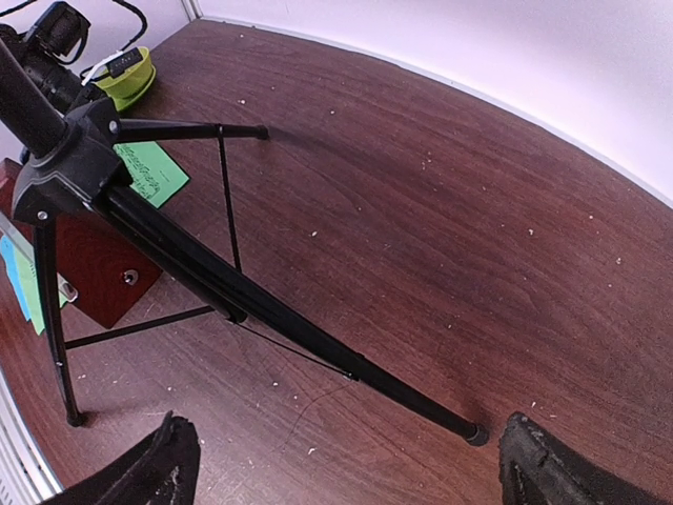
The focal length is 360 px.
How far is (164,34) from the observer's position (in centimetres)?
65.2

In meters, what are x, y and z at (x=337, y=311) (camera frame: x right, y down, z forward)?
(-0.004, 0.056, 0.321)

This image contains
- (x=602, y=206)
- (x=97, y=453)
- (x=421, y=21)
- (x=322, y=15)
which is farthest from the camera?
(x=322, y=15)

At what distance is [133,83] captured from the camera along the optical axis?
48.1 centimetres

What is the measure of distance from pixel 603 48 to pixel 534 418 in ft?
1.28

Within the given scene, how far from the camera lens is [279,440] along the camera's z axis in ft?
0.90

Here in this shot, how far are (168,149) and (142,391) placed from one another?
12.52 inches

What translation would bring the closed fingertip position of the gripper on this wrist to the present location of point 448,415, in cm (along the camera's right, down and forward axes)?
(7.1, 5.7, 12.5)

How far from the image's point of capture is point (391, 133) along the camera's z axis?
0.41m

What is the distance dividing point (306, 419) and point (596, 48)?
0.49 m

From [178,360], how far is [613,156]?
575mm

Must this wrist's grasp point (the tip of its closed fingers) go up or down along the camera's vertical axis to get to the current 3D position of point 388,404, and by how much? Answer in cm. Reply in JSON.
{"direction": "down", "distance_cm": 7.5}

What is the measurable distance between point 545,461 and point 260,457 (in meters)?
0.27

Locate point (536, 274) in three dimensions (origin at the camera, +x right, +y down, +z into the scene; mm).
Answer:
(191, 23, 314)

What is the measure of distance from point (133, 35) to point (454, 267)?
0.79 meters

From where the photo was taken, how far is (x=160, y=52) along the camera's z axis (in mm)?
593

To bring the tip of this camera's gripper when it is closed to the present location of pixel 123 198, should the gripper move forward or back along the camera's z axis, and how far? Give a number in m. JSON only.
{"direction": "forward", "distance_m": 0.024}

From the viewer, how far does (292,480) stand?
257mm

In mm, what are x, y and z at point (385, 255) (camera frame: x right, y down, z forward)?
(42, 5, 340)

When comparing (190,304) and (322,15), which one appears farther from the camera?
(322,15)

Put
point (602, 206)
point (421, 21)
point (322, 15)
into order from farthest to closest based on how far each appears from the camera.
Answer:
point (322, 15)
point (421, 21)
point (602, 206)

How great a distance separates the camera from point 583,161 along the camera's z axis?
36.7 centimetres

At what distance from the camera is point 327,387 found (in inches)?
11.46

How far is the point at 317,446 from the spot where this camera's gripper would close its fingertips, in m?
0.21

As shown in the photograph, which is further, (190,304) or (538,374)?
(190,304)

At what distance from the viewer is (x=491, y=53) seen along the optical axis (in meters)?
0.38

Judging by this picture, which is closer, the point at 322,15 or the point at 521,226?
the point at 521,226
